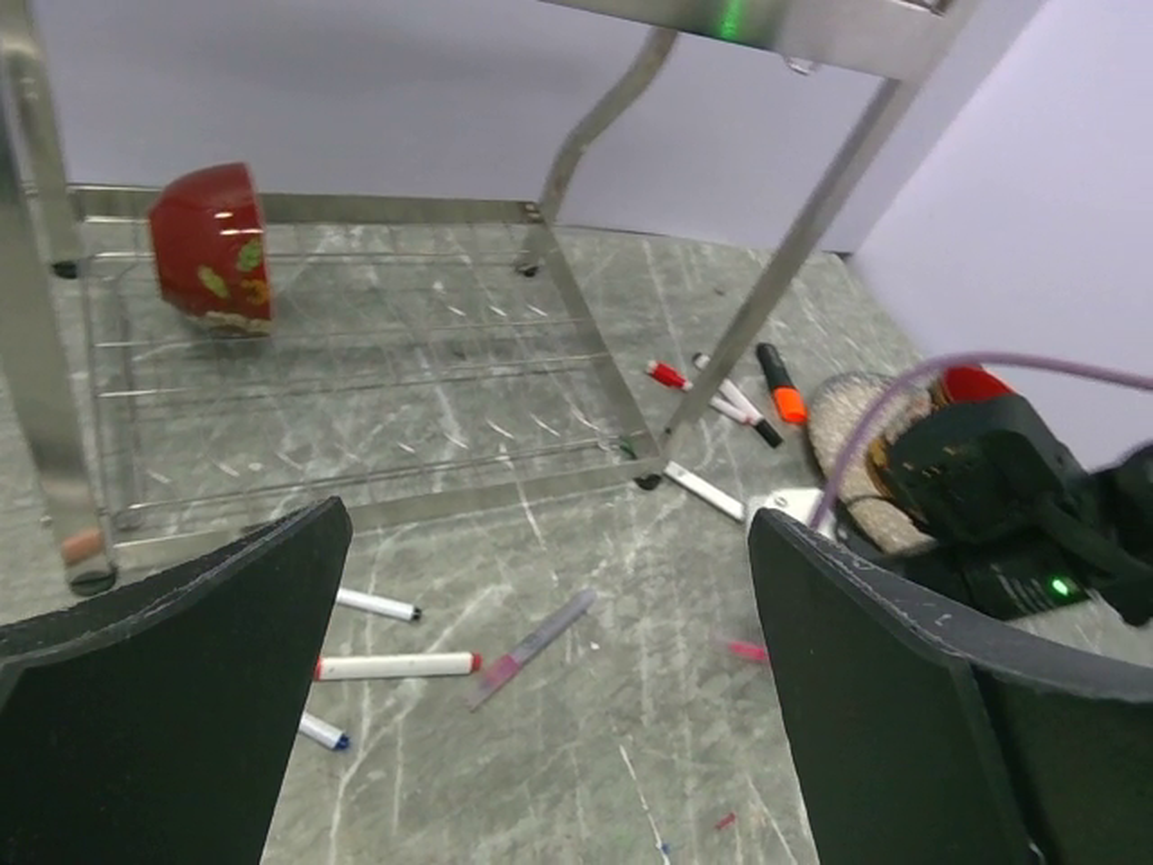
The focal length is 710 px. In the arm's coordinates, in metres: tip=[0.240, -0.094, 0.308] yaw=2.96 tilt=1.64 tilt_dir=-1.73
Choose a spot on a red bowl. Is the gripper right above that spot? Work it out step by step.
Red bowl: at (206, 224)
Where the gripper would land: (368, 851)
Gap right in the image ≈ -0.178 m
Gap up in the image ≈ 0.293 m
Image right, in the arm's axes = (cos(yaw), sin(yaw)) = (cos(2.96), sin(2.96)) = (-0.984, 0.181)
Image up, in the arm's axes = (-sin(yaw), cos(yaw)) = (-0.181, -0.984)
Move = gap right · image right + gap up · image up = -0.178 · (-0.984, 0.181) + 0.293 · (-0.181, -0.984) = (0.122, -0.321) m
Target = tip + move = (0.240, -0.094) + (0.122, -0.321) = (0.362, -0.415) m
Distance to move = √(0.122² + (-0.321)²) = 0.343 m
Lined up (within 0.02 m)? 0.343 ≥ 0.02, so no
